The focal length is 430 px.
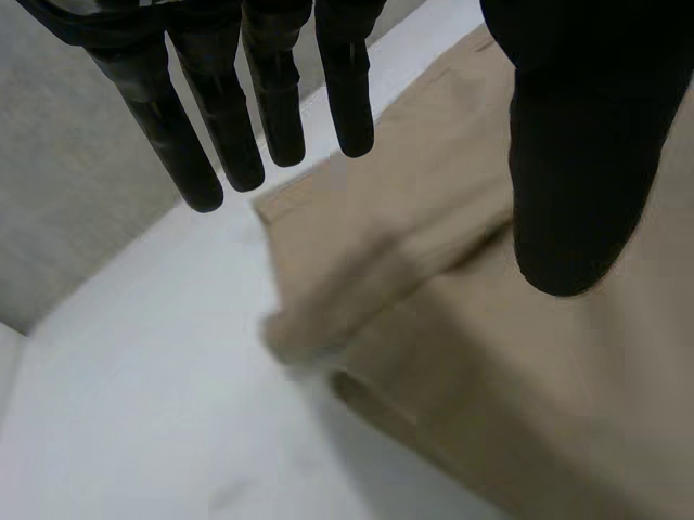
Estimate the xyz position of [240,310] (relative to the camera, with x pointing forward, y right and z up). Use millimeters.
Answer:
(367, -93, -40)

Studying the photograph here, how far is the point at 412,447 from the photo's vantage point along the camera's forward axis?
0.201m

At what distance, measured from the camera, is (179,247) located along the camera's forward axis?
0.557 meters

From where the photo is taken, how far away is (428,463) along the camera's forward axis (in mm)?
193

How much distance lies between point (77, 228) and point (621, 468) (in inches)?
29.32

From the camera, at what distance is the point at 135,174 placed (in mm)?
675

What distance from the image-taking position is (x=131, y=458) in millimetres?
309

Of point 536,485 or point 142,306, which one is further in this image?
point 142,306

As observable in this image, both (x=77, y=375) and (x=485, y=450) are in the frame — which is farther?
(x=77, y=375)

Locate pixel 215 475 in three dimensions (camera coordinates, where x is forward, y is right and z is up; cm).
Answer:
(25.4, -8.0, -12.7)

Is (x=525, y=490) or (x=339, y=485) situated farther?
(x=339, y=485)

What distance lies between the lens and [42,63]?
576 mm

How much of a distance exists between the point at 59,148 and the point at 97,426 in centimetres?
45.0

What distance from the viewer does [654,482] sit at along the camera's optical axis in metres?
0.145

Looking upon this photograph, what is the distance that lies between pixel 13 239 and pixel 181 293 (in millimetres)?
371

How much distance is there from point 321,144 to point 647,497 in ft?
1.589

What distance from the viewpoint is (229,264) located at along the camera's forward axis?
1.439 ft

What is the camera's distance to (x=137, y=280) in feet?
1.844

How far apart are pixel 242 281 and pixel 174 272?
0.505 ft

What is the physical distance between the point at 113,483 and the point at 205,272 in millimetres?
216

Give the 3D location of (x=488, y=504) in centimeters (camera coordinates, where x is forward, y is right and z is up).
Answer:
(16.9, 5.6, -9.7)

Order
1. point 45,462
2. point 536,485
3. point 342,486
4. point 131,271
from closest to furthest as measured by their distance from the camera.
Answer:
point 536,485 < point 342,486 < point 45,462 < point 131,271

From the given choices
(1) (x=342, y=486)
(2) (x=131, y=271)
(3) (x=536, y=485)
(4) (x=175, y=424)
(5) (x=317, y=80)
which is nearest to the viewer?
(3) (x=536, y=485)
